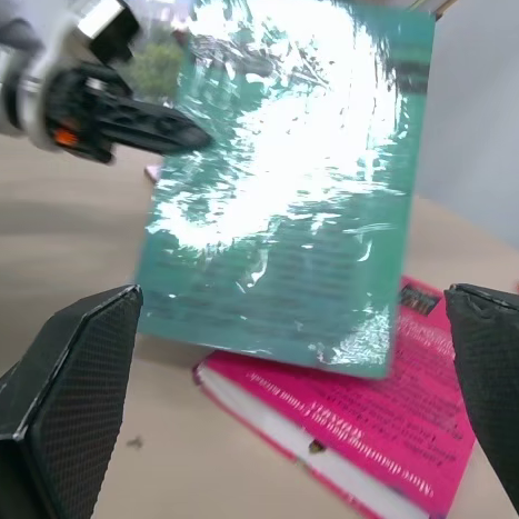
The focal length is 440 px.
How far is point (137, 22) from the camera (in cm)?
31.4
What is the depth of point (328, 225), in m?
0.270
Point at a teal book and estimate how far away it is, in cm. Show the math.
Location: (277, 230)
Opposite edges: (183, 155), (410, 198)
Span in pixels = sqrt((410 - 183)^2 + (198 - 155)^2) = 231 px
Actual span: about 14.5 cm
Depth = focal length * actual span / span in pixels = 440 * 14.5 / 231 = 27.6 cm
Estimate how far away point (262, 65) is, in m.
0.288
